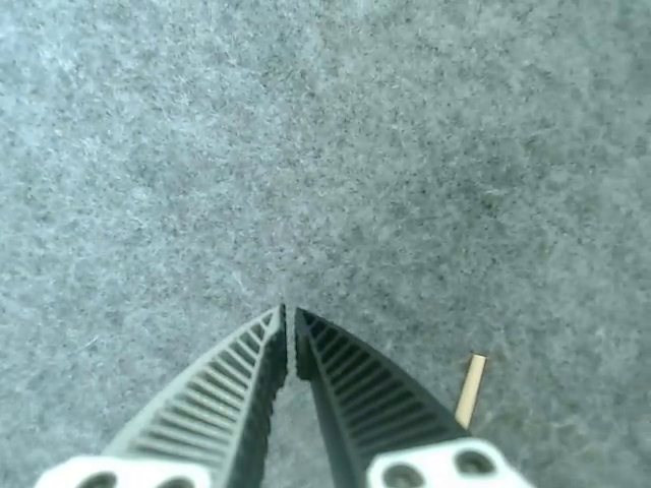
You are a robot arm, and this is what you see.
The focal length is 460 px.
[request] Give me the depth of the carpet at x=406, y=153. Report lengths in cm.
[reply] ~16.6 cm
[request] Given the spot at pixel x=183, y=37 and the spot at pixel x=558, y=237, return the one farther from the camera.
[reply] the spot at pixel x=558, y=237
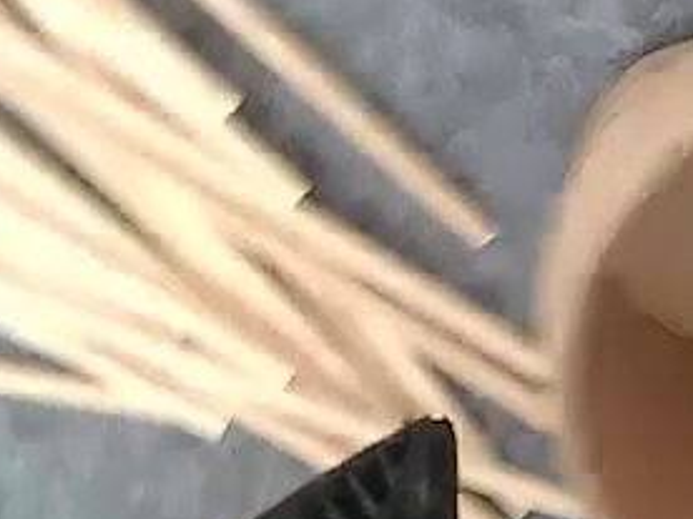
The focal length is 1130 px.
[request] Give me the depth of the spot at pixel x=679, y=394. Report lengths in cm.
[reply] ~18.8 cm
[request] Given the spot at pixel x=272, y=179 and the spot at pixel x=395, y=452, return the one farther from the camera.
[reply] the spot at pixel x=272, y=179
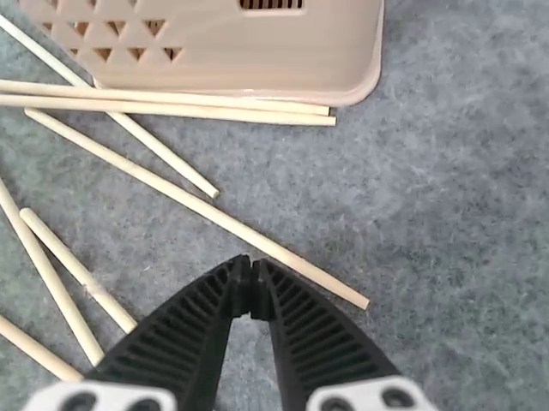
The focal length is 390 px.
[request] Give me the depth of the spot at pixel x=354, y=180. Report lengths in cm.
[reply] ~16.5 cm
[request] Given the basket at x=214, y=42 and the spot at pixel x=111, y=84, return the one farther from the camera.
[reply] the spot at pixel x=111, y=84
